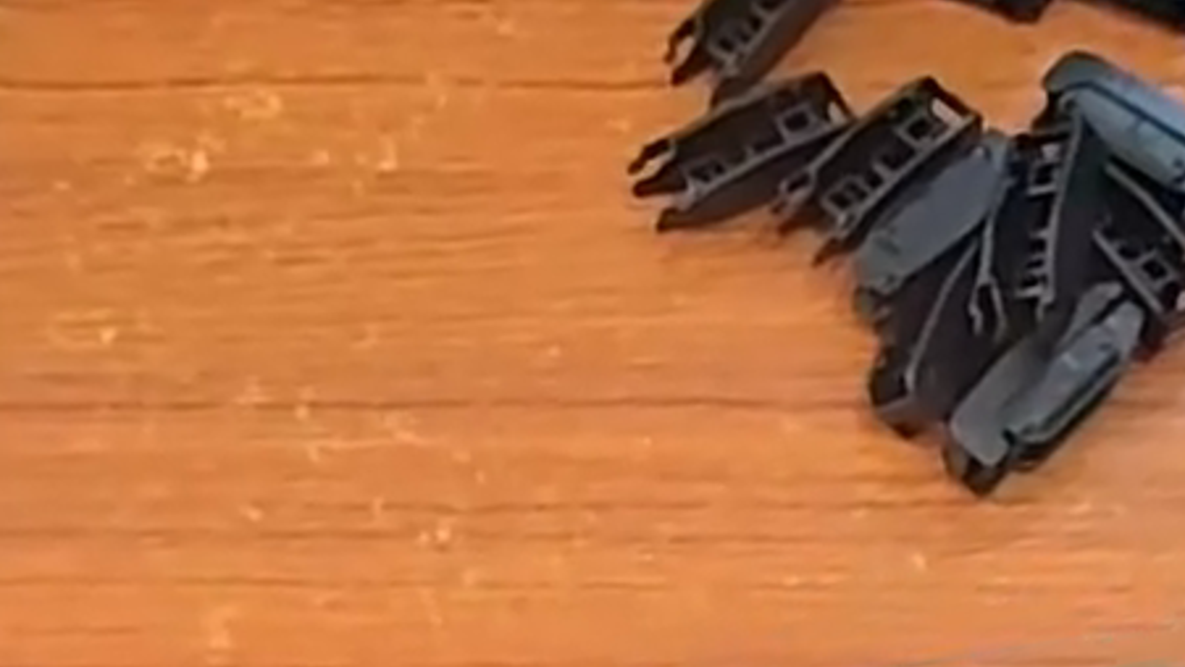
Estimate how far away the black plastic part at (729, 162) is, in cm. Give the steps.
Edges: (636, 197), (836, 86)
Physical size: about 4.9 cm
Apparent size = sqrt((836 - 636)^2 + (197 - 86)^2) = 229 px
Focal length: about 1820 px
Distance from the camera = focal length * physical size / apparent size = 1820 * 4.9 / 229 = 38.9 cm
